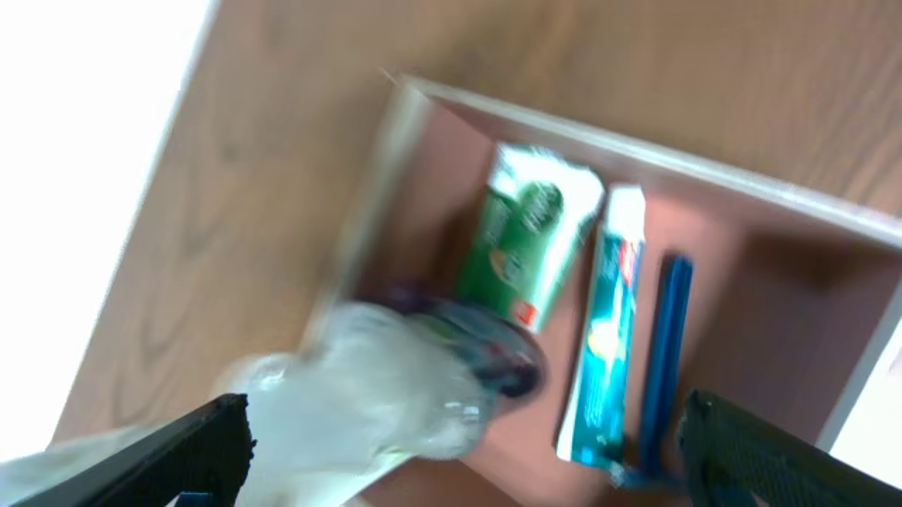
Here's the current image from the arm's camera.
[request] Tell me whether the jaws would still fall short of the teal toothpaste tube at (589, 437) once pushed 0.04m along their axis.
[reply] Yes.
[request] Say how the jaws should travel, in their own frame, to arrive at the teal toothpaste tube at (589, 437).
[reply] Right 7.0cm / down 11.4cm / forward 9.8cm.
